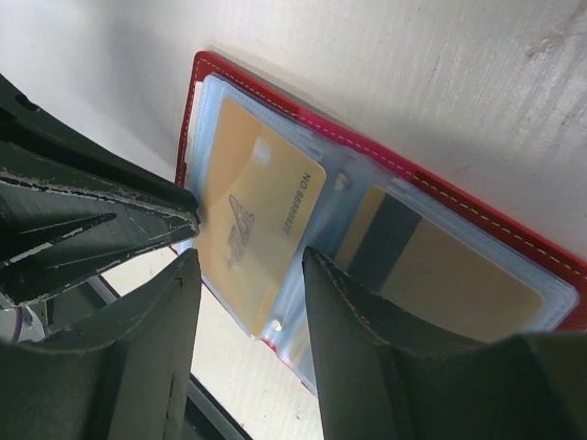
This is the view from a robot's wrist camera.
The gold card at (263, 185) — how far ahead of the fingertips along the approach axis? (Unit: metres) Reply in plain English. Answer: 0.019 metres more.
Q: lateral offset of the thin credit card at (394, 250) from the end effector's fingertips. (Unit: metres) Reply in plain English. Answer: 0.043 metres right, more or less.
How far across, left or right, is the red cover at (531, 245) from the jaws? (Unit: metres) Reply in plain English. Answer: Roughly 0.071 metres right for the red cover at (531, 245).
Is the pointing axis of your fingers within 0.008 metres of the gold card at (263, 185)? (yes/no) Answer: no
